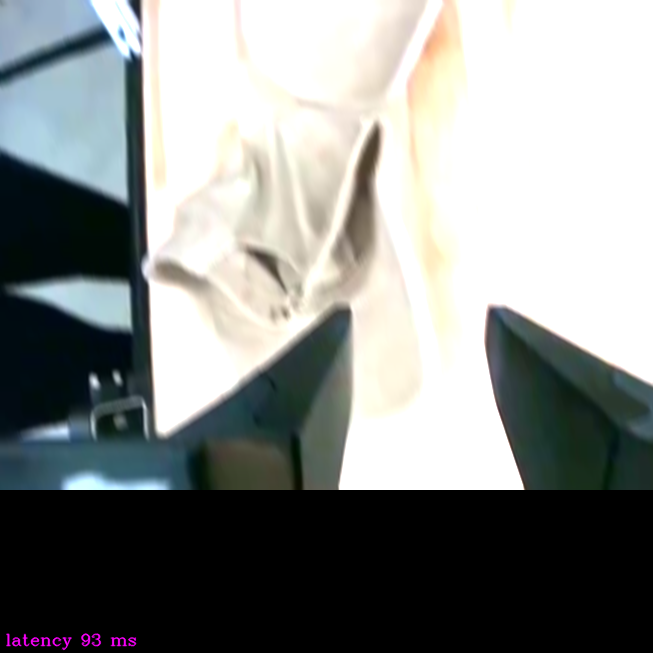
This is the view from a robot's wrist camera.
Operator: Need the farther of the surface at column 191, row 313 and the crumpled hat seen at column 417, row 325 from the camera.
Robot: Probably the surface at column 191, row 313.
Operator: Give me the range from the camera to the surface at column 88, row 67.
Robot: The camera is 181.7 centimetres from the surface at column 88, row 67.
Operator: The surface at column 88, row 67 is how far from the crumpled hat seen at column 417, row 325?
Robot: I get 187.0 centimetres.
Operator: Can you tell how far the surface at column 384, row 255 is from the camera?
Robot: It's about 32.4 centimetres away.
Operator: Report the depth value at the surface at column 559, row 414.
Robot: Estimated at 6.9 centimetres.
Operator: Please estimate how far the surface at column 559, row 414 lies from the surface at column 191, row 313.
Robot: 35.3 centimetres
